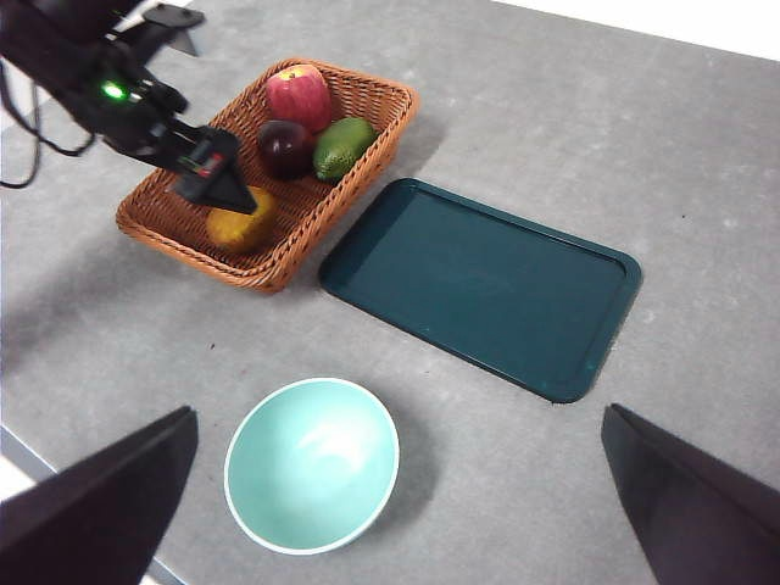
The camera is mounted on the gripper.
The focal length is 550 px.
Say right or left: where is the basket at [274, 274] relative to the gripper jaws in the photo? Left
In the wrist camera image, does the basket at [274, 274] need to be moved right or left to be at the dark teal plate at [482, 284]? Right
